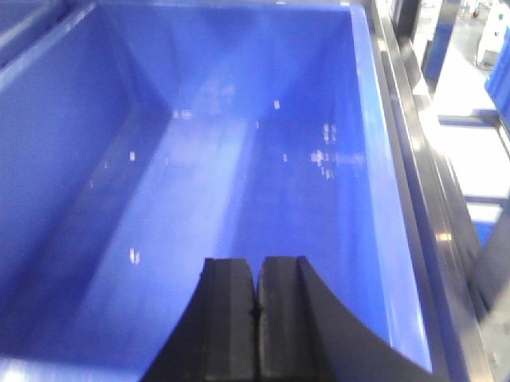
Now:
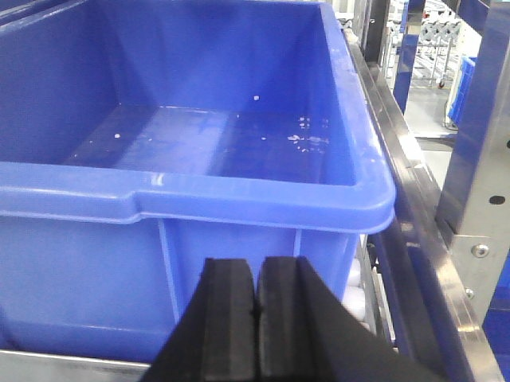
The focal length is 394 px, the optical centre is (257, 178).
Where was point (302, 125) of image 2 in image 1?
[327, 139]
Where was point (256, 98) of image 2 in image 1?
[276, 105]
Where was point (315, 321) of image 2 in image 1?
on the gripper
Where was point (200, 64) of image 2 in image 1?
[216, 71]
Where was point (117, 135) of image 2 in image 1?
[132, 155]
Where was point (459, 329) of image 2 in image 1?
out of view
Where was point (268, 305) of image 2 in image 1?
on the gripper
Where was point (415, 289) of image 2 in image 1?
[442, 362]
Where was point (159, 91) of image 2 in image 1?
[173, 97]
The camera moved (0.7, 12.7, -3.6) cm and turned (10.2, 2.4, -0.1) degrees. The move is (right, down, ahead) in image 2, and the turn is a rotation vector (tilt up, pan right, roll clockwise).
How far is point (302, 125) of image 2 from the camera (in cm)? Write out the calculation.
In image 1: (327, 139)
Lens distortion: small
With the camera's turn undone = (327, 139) rotated by (-10.2, -2.4, 0.1) degrees = (310, 209)
Disparity in y = 209 - 125 = 84 px
Pixels from centre = 209 - 178 = 31 px
Depth = (focal length × move down - pixels from centre × move ahead) / disparity = (394 × 12.7 - 31 × (-3.6)) / 84 = (5003.8 - (-111.6)) / 84 = 5115.4 / 84 = 60.9 cm
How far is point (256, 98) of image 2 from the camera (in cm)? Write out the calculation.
In image 1: (276, 105)
Lens distortion: small
With the camera's turn undone = (276, 105) rotated by (-10.2, -2.4, 0.1) degrees = (259, 176)
Disparity in y = 176 - 98 = 78 px
Pixels from centre = 176 - 178 = -2 px
Depth = (focal length × move down - pixels from centre × move ahead) / disparity = (394 × 12.7 - (-2) × (-3.6)) / 78 = (5003.8 - 7.2) / 78 = 4996.6 / 78 = 64.1 cm
